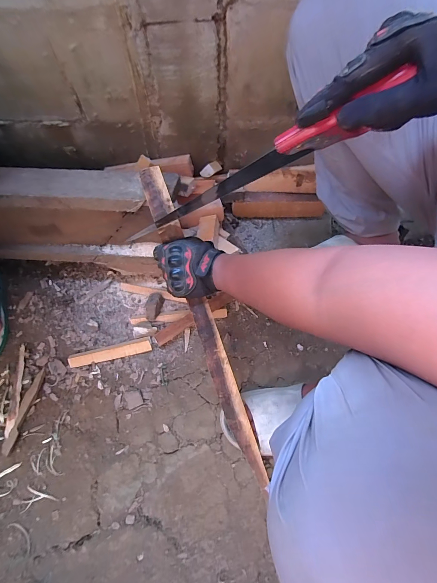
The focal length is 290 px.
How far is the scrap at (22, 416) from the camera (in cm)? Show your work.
Edges: (43, 367), (3, 455)
True span ≈ 19.5 cm
Span in pixels = sqrt((43 - 3)^2 + (455 - 367)^2) = 97 px
Distance = focal length * true span / span in pixels = 290 * 19.5 / 97 = 58.3 cm
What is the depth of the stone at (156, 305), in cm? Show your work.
Edges: (159, 293), (148, 321)
True span ≈ 7.0 cm
Span in pixels = sqrt((159 - 148)^2 + (321 - 293)^2) = 30 px
Distance = focal length * true span / span in pixels = 290 * 7.0 / 30 = 67.7 cm
